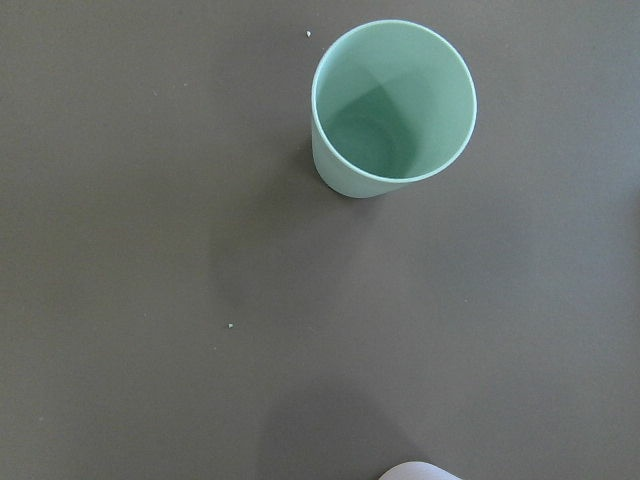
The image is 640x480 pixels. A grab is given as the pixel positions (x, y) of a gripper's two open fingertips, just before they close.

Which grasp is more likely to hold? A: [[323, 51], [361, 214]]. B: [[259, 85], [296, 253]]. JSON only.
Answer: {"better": "A", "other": "slips"}

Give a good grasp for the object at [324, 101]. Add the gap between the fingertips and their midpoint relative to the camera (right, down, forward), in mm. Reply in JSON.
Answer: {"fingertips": [[306, 72], [450, 175]], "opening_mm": 90, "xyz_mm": [30, -60, 237]}

